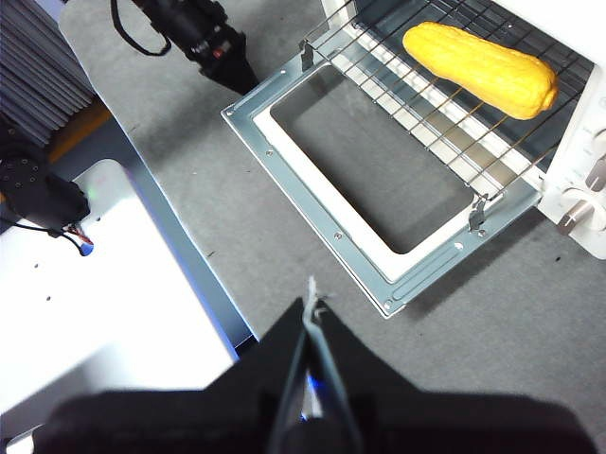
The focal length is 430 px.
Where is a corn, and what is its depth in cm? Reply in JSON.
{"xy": [478, 68], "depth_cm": 32.2}
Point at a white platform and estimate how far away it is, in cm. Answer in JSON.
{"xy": [96, 285], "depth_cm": 47.8}
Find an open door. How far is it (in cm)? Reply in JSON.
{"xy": [313, 179], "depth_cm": 41.5}
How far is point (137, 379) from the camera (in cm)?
42.6
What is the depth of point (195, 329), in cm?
43.0
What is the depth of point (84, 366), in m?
0.45
